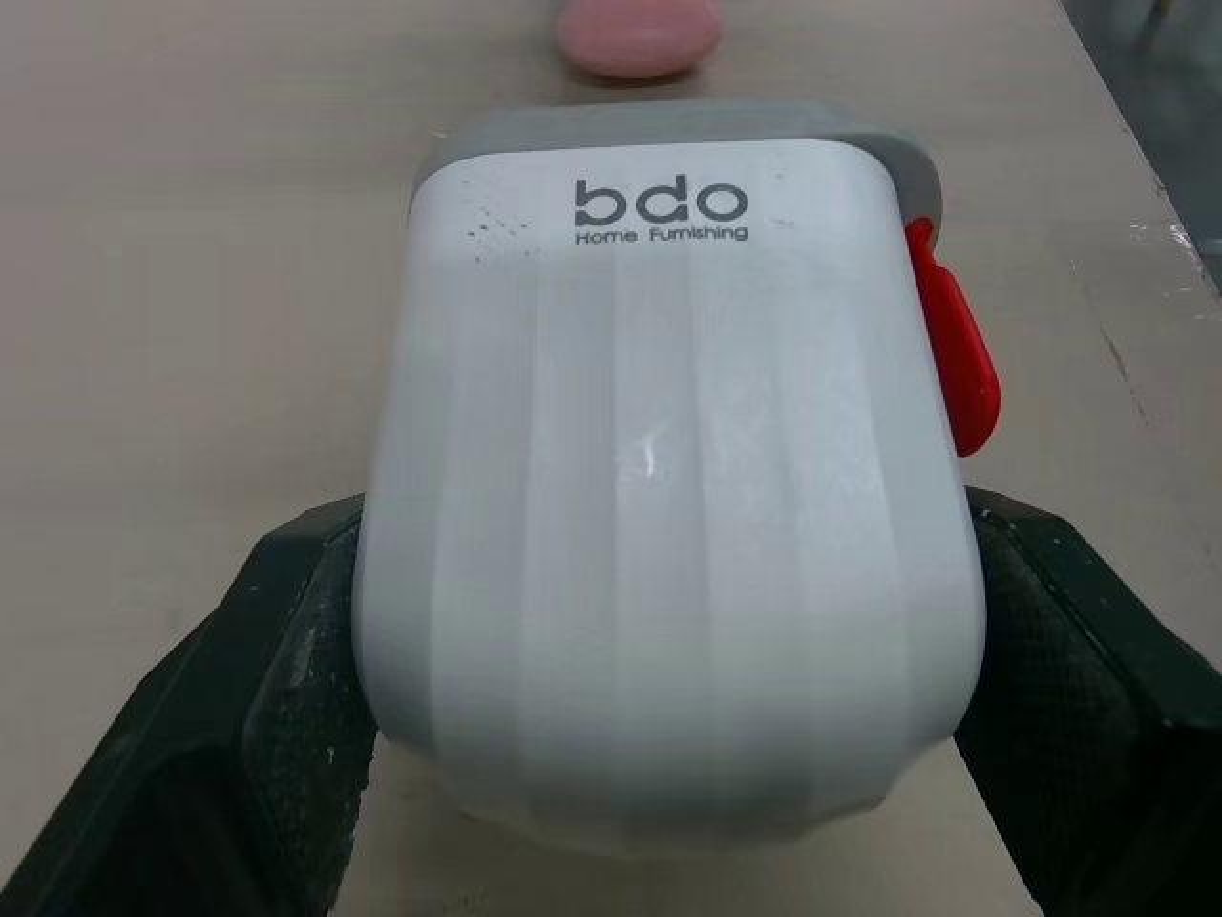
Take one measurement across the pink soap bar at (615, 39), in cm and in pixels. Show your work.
Actual size: about 4.7 cm
Edges: (558, 39), (718, 39)
Size in pixels = 718 - 558 = 160 px
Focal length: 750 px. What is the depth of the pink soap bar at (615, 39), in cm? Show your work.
Depth = focal length * actual size / size in pixels = 750 * 4.7 / 160 = 22.0 cm
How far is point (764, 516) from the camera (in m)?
0.066
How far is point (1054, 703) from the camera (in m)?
0.066
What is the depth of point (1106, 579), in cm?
6.8
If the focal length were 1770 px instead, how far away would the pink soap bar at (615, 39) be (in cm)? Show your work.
Depth = focal length * actual size / size in pixels = 1770 * 4.7 / 160 = 52.0 cm
